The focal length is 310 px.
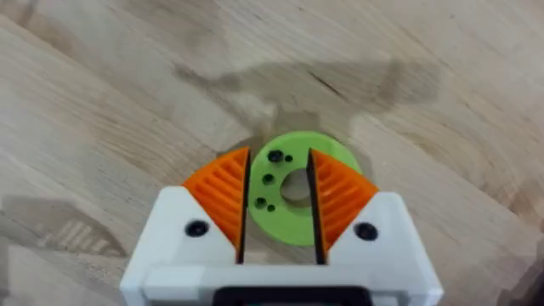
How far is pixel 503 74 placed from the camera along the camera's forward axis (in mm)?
249

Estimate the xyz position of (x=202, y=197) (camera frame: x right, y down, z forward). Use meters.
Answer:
(-0.039, 0.026, 0.166)

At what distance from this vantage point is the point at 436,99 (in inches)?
9.83

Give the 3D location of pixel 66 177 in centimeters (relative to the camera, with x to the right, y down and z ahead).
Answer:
(-16.8, 2.3, 24.9)

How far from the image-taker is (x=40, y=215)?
0.831ft

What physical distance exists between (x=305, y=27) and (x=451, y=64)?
0.394 ft

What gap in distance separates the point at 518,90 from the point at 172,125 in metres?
0.28

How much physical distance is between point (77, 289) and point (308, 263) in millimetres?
197

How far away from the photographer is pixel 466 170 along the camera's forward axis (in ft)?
0.84

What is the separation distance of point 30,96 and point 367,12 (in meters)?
0.27

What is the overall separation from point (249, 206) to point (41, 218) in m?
0.17

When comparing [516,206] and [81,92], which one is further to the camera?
[516,206]

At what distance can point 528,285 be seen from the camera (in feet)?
0.89

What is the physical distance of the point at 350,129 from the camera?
0.822 feet

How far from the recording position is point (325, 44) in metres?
0.24

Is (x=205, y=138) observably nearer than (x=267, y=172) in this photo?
No

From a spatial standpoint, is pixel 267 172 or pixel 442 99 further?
pixel 442 99

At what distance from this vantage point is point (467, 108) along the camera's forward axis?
251mm

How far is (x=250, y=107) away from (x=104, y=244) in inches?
6.55

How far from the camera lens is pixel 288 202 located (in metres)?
0.24

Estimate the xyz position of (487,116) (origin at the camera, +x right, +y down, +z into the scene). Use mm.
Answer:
(172, -26, 253)
